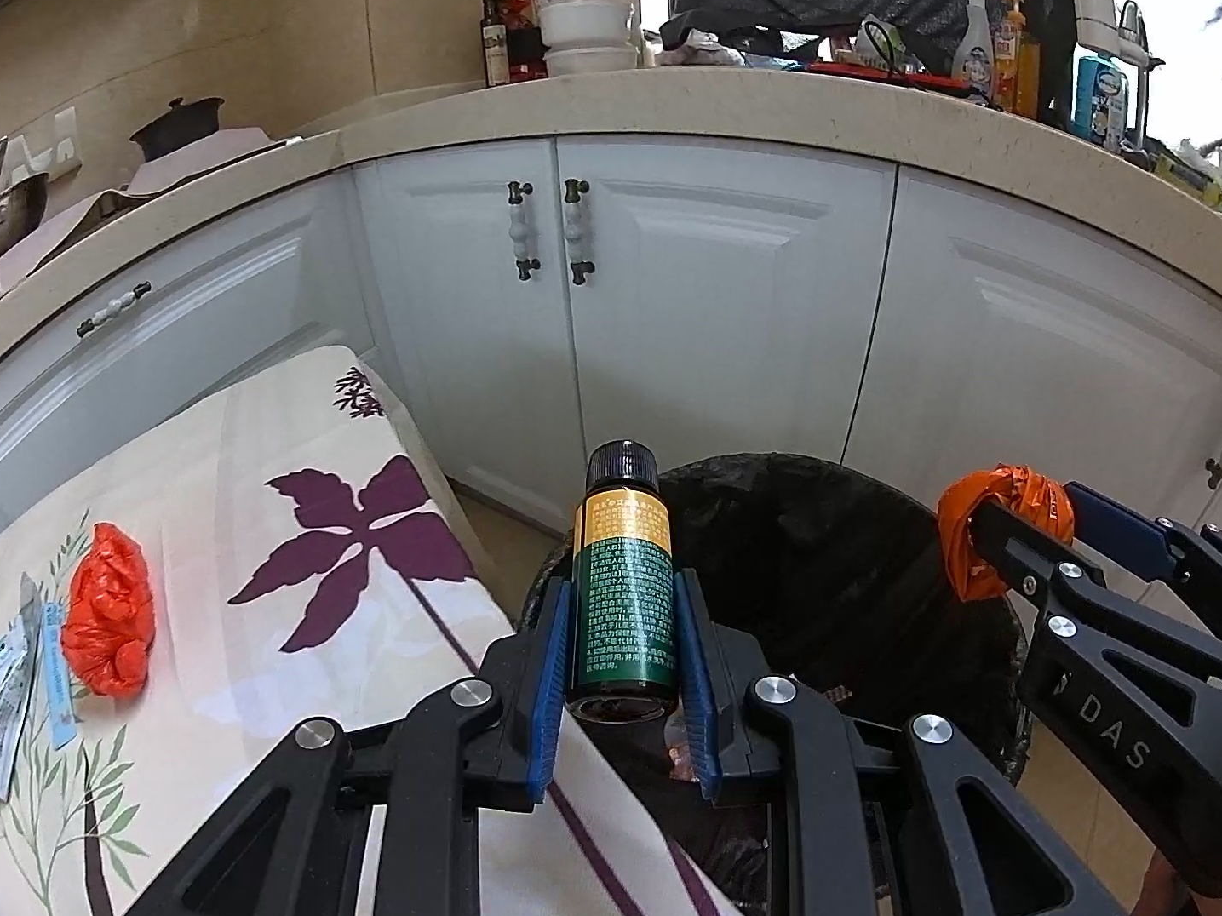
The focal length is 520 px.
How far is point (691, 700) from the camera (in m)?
0.085
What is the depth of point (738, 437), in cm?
57.8
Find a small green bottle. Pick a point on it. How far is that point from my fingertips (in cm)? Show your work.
Where the fingertips would meet: pixel (620, 600), depth ≈ 13.1 cm
Small green bottle: pixel (623, 599), depth ≈ 10.5 cm
Ahead = object depth - fingertip depth = 10.5 - 13.1 = -2.6 cm
Right of the fingertips ≈ 0.1 cm
Down from the fingertips ≈ -0.7 cm
Distance = sqrt(ahead^2 + right^2 + down^2) = sqrt((-2.6)^2 + 0.1^2 + (-0.7)^2) = 2.7 cm
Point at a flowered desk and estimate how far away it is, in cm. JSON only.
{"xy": [257, 574], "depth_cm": 18.6}
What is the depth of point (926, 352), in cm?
40.3
